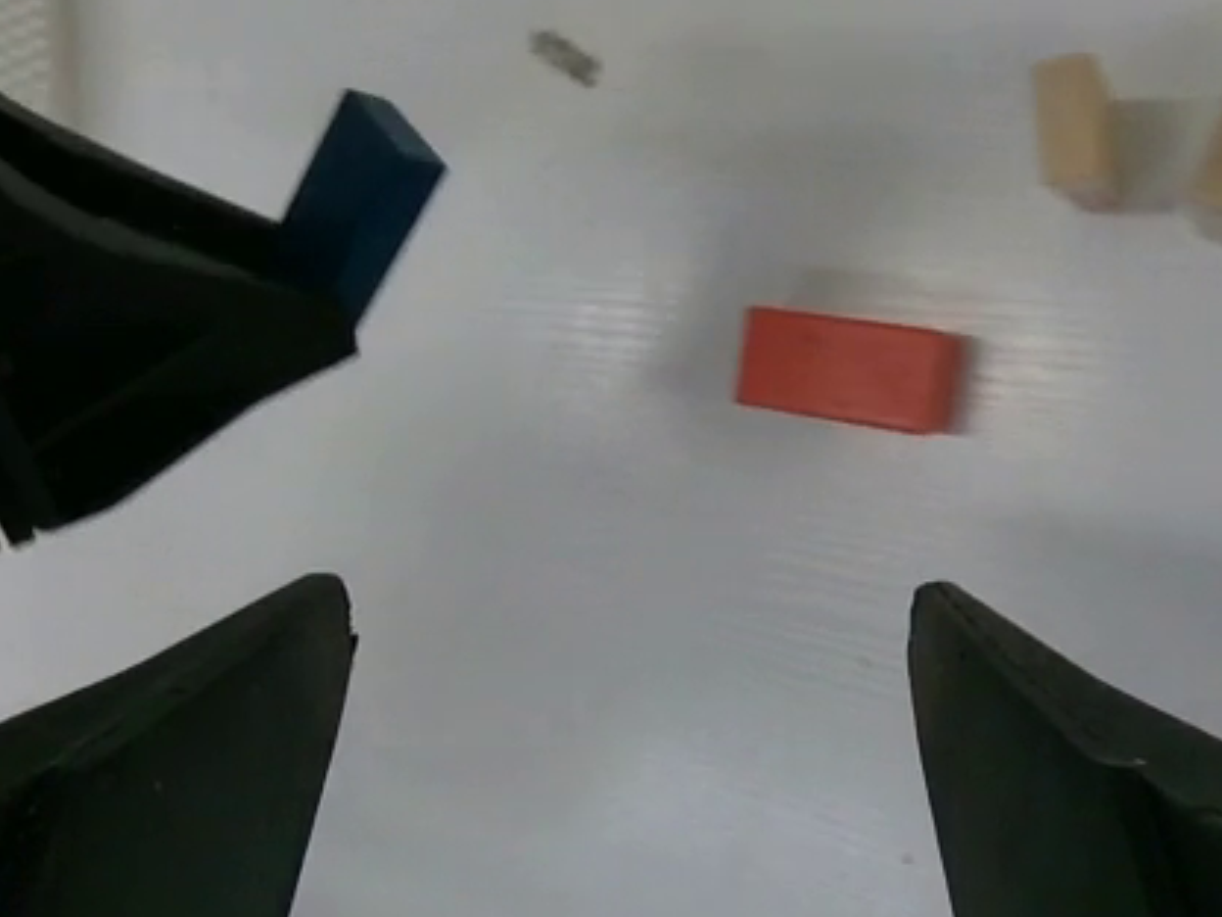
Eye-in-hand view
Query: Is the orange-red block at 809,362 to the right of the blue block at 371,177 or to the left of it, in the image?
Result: right
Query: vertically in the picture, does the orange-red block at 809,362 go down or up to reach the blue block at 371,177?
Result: up
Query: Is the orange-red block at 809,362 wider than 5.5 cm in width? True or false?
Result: false
